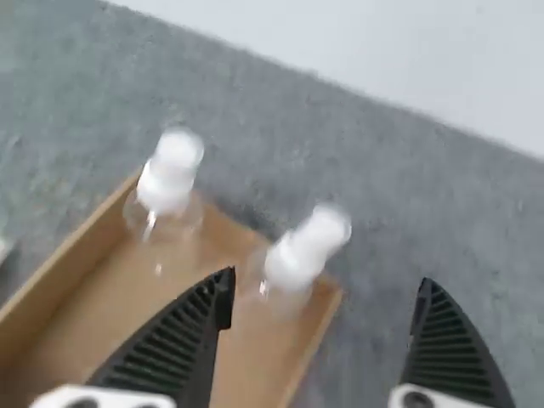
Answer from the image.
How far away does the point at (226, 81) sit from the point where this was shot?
456 millimeters.
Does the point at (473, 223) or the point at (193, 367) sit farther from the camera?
The point at (473, 223).
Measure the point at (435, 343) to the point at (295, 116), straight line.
386 millimeters.
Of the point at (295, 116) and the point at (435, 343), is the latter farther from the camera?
No.
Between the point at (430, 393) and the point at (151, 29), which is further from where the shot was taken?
The point at (151, 29).
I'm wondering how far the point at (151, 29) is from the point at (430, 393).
495 millimeters.
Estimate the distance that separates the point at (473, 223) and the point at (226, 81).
324 millimeters.
